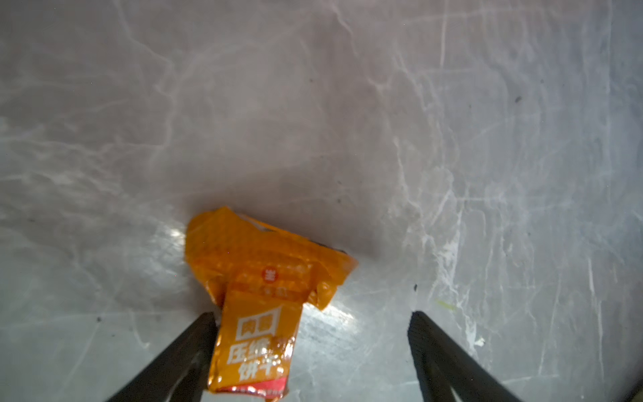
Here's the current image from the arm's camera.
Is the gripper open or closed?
Open
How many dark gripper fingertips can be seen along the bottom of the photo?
Two dark gripper fingertips can be seen.
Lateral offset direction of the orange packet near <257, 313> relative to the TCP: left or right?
left
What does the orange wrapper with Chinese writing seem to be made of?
It seems to be made of shiny plastic film.
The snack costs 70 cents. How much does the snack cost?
70 cents
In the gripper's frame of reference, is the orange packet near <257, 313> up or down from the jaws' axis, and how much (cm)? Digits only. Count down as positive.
-1.4
